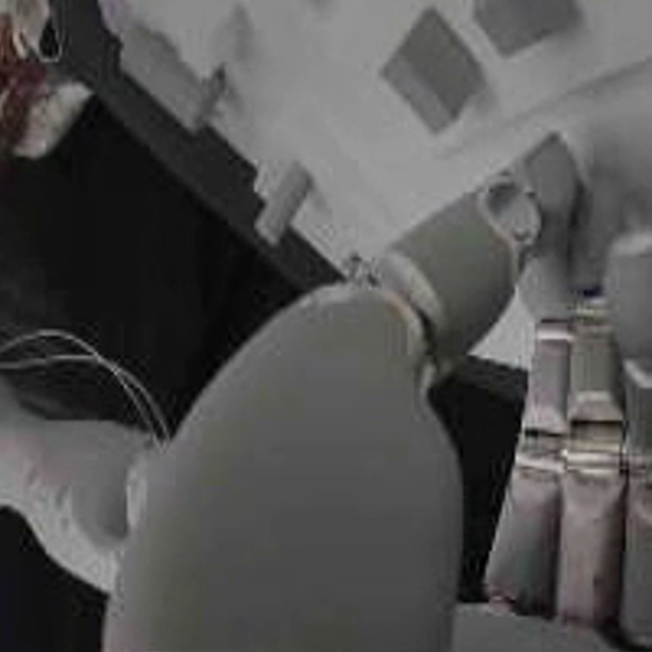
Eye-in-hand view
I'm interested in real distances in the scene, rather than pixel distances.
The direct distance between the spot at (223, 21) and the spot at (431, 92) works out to 123 millimeters.
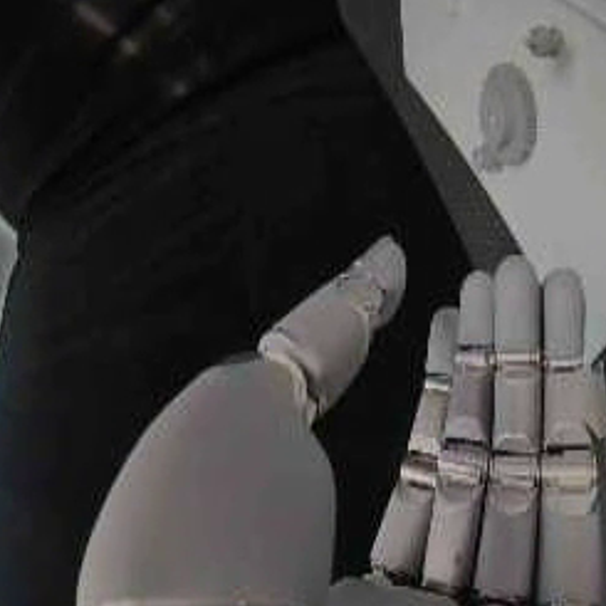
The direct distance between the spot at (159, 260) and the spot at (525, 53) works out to 1076 millimeters.
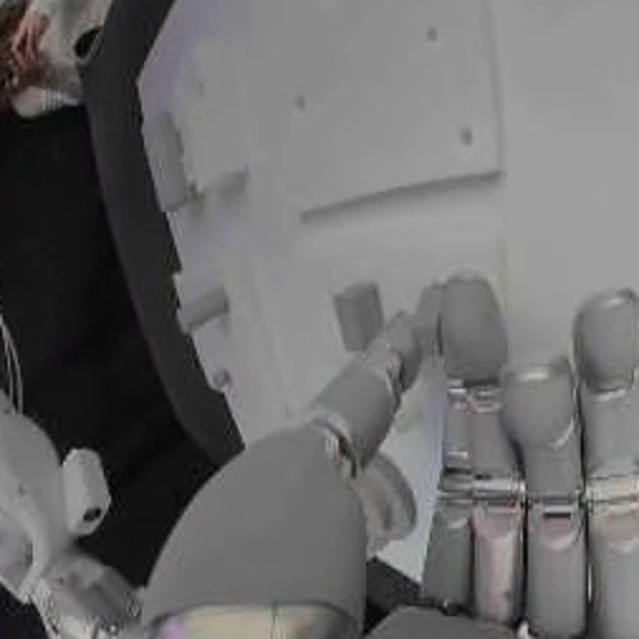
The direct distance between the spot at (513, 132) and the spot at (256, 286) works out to 183 millimeters.
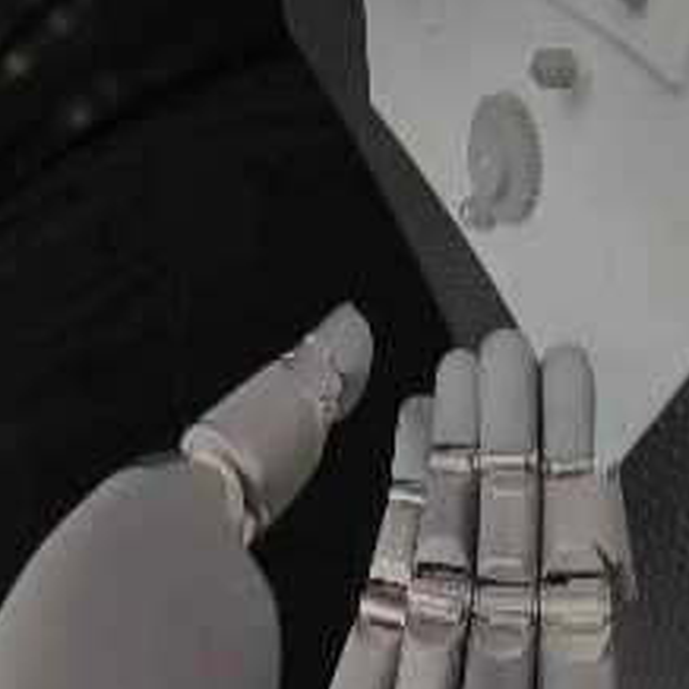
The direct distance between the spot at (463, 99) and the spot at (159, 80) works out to 1329 millimeters.
